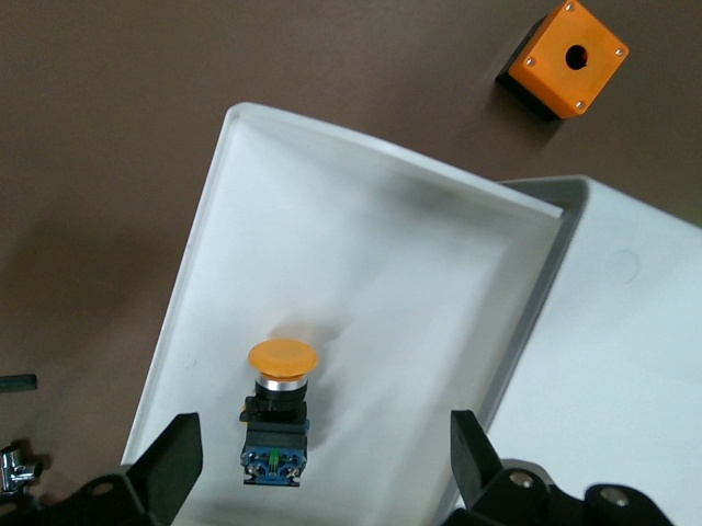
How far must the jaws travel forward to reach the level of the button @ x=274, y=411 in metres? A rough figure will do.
About 0.06m, forward only.
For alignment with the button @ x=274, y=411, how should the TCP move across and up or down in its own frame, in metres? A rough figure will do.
It's 0.03m to the left and 0.03m down.
